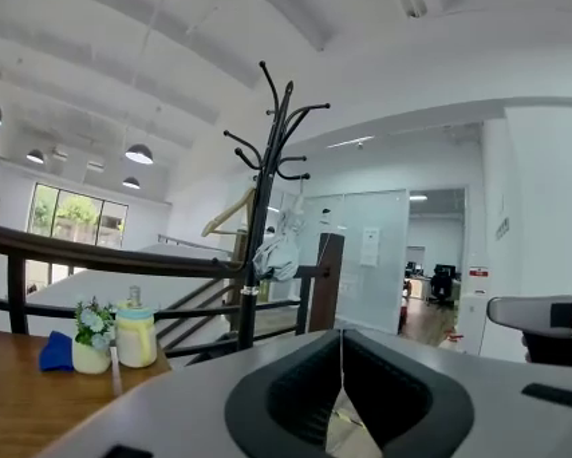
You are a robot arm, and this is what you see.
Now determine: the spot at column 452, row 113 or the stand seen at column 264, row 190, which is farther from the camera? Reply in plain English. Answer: As for the spot at column 452, row 113 and the stand seen at column 264, row 190, the farther away is the spot at column 452, row 113.
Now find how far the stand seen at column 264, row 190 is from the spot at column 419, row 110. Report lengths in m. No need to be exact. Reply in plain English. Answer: Measured in 3D, the distance from the spot at column 419, row 110 to the stand seen at column 264, row 190 is 1.3m.
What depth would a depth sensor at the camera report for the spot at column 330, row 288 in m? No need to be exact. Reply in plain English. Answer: The range from the camera to the spot at column 330, row 288 is 1.5m.
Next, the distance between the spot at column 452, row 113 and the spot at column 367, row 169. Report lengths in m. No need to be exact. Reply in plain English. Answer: The spot at column 367, row 169 lies at a distance from the spot at column 452, row 113 of about 2.4m.
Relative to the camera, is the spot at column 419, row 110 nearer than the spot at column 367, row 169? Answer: yes
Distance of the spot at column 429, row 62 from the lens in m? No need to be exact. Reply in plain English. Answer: From the lens, the spot at column 429, row 62 is about 1.0m away.
